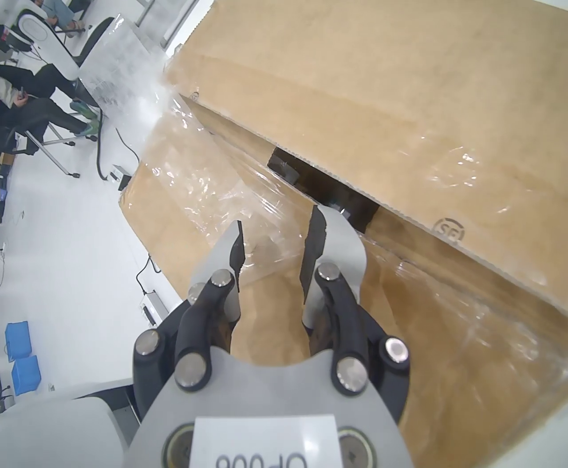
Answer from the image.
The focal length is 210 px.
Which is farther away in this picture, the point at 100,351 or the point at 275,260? point at 100,351
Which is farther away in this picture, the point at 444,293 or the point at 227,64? point at 227,64
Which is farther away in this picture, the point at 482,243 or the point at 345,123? point at 345,123
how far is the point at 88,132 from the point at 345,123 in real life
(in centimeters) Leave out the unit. 253.9
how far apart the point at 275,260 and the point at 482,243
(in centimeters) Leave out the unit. 11.2
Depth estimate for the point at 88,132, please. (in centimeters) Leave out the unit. 180.3
